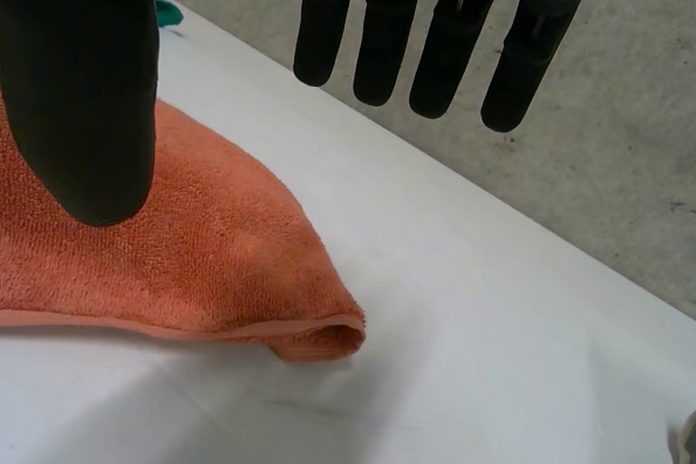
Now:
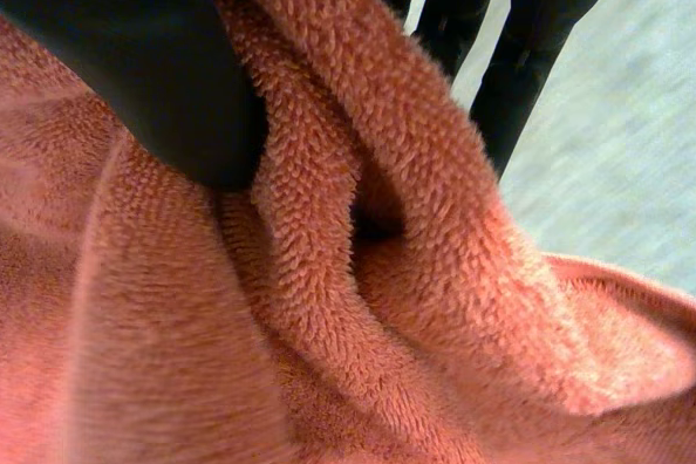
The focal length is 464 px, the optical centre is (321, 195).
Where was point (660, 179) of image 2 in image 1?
out of view
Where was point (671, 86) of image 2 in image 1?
out of view
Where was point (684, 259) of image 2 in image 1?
out of view
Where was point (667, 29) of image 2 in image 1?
out of view
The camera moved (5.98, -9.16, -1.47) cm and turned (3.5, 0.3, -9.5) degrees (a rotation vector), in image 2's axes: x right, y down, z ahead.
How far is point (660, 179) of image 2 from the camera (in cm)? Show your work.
Match in image 1: out of view, so can't triangulate
Depth by eye ≈ 51.7 cm
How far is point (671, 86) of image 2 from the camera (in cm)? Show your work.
Match in image 1: out of view, so can't triangulate
Depth by eye ≈ 50.6 cm
